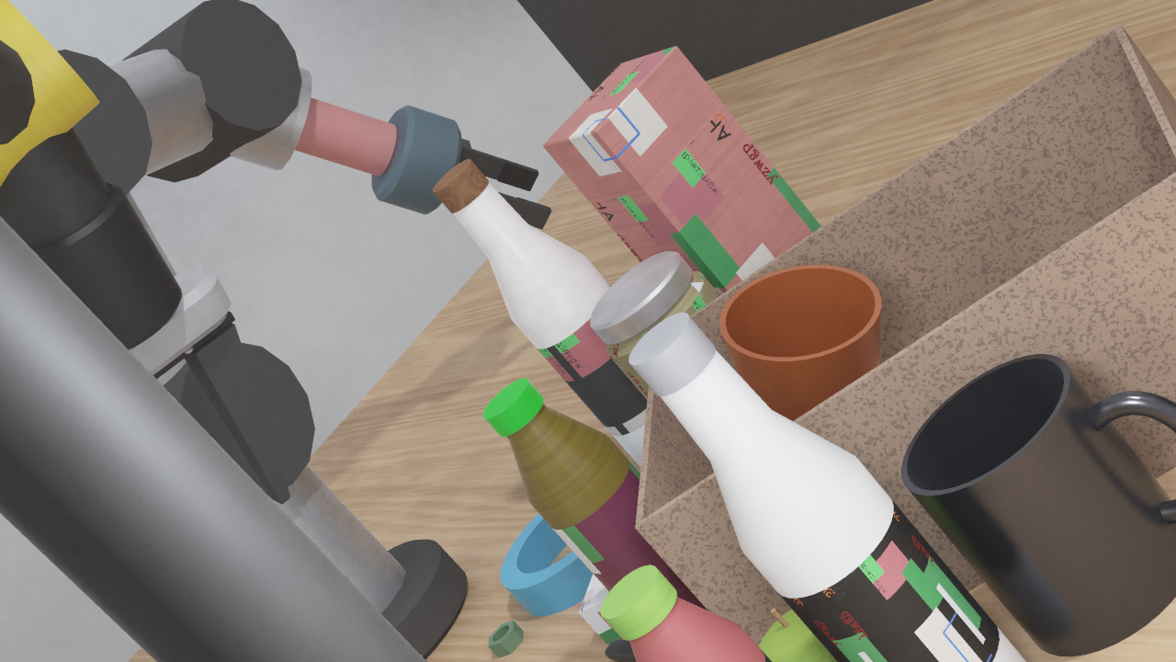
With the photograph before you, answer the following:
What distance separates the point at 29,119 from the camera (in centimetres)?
105.6

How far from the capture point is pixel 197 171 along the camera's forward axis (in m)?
1.596

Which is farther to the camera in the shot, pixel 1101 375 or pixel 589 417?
pixel 589 417

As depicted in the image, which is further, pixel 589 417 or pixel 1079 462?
pixel 589 417

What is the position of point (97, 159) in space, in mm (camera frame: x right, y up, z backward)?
(-301, 105, -1347)

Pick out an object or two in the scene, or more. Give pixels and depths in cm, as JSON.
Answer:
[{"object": "nut", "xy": [505, 639], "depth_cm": 132.1}, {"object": "cup", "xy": [803, 327], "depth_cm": 110.4}]

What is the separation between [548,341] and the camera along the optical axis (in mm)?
1334

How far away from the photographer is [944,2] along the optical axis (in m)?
1.736

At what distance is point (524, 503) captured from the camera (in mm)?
1502

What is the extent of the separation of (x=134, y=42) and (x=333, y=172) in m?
0.382

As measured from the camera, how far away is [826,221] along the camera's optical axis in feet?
5.034

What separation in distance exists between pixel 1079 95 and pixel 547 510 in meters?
0.346

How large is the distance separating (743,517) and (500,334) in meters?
0.982

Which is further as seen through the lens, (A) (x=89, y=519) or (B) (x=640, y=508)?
(B) (x=640, y=508)

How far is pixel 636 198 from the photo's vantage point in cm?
127.1

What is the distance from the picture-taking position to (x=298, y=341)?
3.559 meters

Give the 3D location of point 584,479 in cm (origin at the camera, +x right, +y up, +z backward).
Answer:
(-0.2, -7.6, -111.9)

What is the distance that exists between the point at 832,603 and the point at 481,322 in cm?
105.5
